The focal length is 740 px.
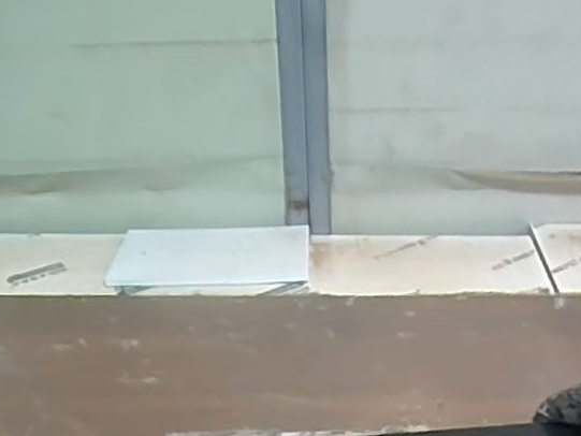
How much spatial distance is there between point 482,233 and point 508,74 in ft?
0.890

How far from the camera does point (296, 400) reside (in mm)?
834

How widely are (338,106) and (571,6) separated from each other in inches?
13.70

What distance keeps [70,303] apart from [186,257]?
0.189 m

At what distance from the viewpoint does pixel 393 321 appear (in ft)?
3.087

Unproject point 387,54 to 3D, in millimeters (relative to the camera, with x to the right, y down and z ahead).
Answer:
(138, -234, 1059)

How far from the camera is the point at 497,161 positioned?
1143 millimetres

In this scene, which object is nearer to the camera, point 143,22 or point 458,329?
point 458,329

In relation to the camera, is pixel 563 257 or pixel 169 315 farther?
pixel 563 257

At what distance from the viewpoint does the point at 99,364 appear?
2.851 ft

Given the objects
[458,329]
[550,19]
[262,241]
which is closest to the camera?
[458,329]

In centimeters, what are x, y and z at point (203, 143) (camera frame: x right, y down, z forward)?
(-13.3, -11.4, 113.6)

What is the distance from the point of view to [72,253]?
1.131 m

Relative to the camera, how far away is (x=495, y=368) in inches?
33.76

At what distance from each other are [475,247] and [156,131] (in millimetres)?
523

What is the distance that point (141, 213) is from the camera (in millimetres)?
1173

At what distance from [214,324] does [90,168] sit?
370mm

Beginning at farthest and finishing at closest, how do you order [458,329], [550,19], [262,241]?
1. [262,241]
2. [550,19]
3. [458,329]

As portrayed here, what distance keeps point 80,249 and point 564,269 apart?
28.63 inches

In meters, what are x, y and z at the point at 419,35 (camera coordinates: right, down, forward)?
(0.183, -0.258, 1.048)

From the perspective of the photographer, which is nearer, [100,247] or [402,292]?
[402,292]

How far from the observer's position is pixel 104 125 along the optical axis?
117.7cm

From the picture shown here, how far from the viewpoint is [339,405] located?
2.720 feet
